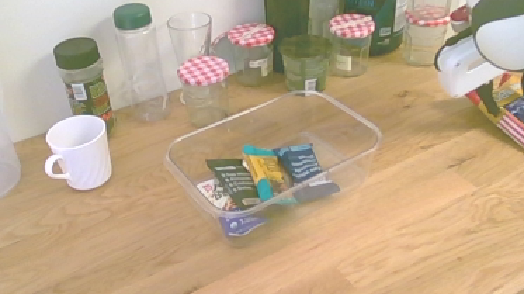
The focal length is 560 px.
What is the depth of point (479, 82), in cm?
76.2
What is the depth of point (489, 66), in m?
0.75
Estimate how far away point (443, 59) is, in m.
0.73
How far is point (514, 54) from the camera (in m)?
0.56
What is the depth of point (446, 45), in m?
0.72
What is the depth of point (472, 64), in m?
0.74
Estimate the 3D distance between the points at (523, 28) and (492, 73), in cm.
23.6
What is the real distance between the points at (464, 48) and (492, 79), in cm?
8.9
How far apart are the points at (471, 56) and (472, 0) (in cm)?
7.6
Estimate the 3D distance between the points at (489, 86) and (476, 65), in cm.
6.1
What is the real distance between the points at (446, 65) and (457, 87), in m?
0.04
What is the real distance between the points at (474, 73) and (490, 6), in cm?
20.6
